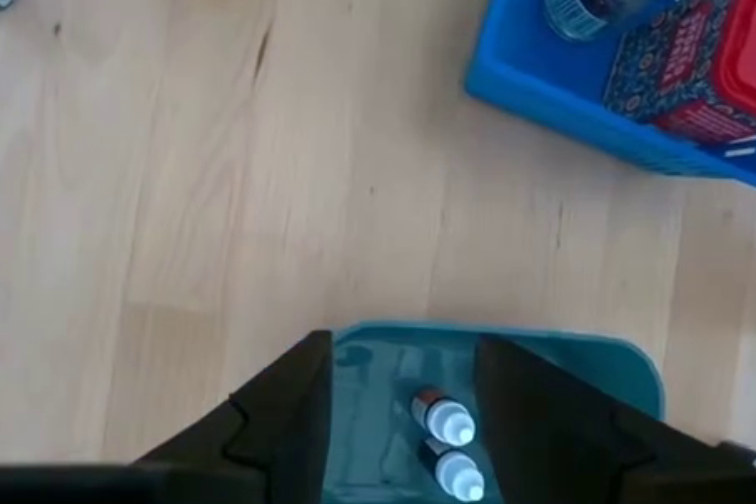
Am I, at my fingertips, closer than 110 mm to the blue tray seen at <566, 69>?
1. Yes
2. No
2
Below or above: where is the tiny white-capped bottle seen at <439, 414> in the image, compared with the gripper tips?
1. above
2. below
2
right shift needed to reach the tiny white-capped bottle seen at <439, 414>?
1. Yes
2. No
1
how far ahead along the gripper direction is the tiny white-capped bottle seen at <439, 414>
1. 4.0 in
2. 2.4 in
1
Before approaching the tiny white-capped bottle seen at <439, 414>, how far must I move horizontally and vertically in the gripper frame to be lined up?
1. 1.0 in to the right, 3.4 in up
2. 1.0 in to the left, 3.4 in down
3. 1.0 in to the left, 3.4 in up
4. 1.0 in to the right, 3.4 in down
4
